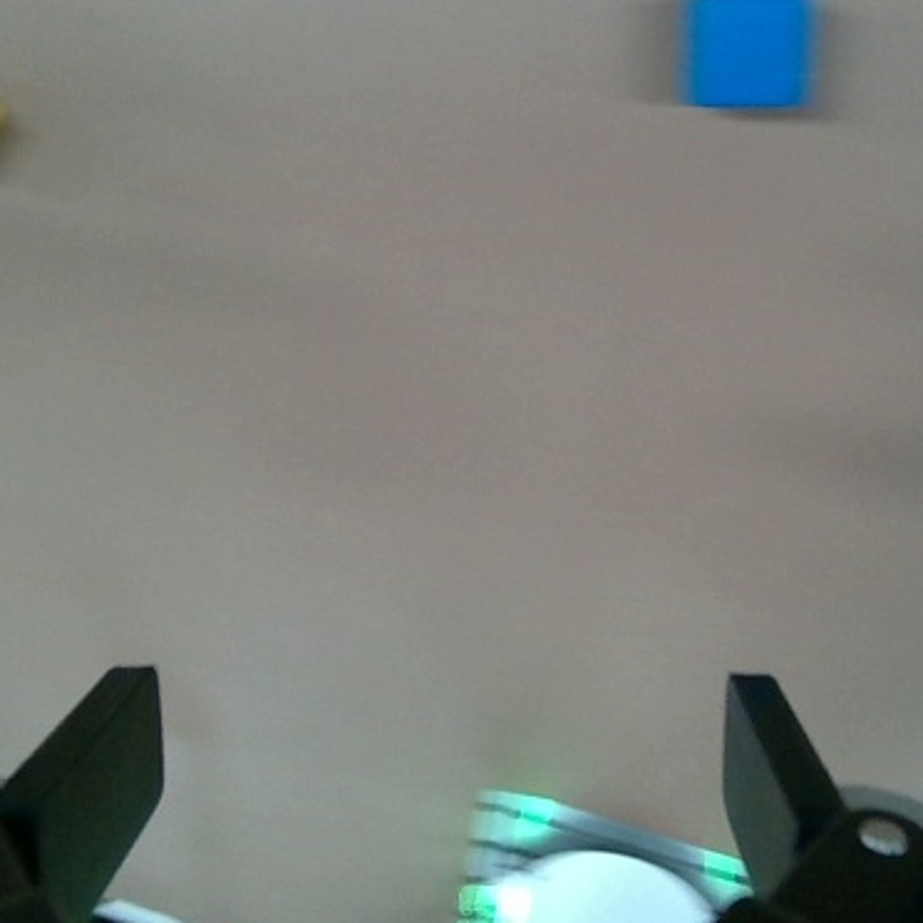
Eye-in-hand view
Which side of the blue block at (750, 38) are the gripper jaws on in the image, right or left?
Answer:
left
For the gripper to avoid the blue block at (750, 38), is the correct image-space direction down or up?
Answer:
down
